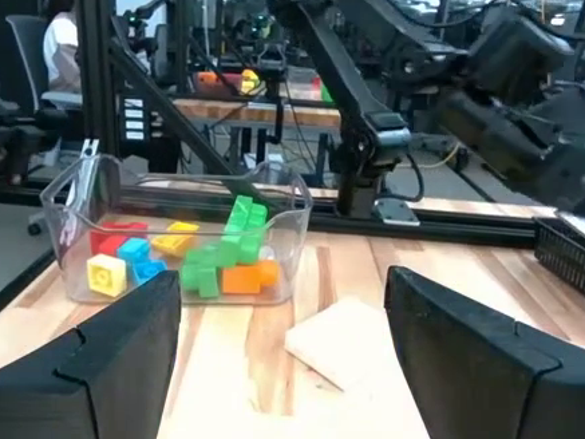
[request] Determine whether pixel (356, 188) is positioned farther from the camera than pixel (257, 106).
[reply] No
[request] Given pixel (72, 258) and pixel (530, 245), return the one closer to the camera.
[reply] Pixel (72, 258)
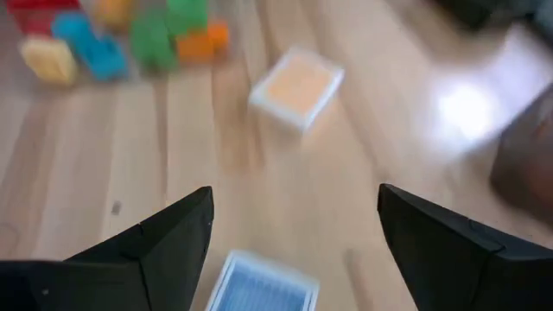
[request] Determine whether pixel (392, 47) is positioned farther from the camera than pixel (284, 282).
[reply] Yes
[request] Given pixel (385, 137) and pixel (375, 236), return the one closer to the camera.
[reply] Pixel (375, 236)
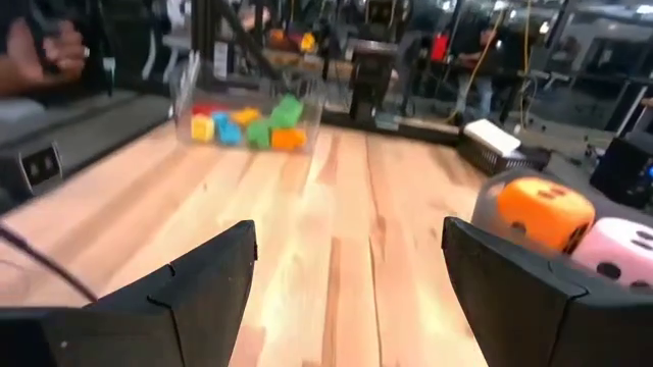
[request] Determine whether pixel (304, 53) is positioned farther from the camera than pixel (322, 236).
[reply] Yes
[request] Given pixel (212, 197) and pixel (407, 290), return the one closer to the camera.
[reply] Pixel (407, 290)
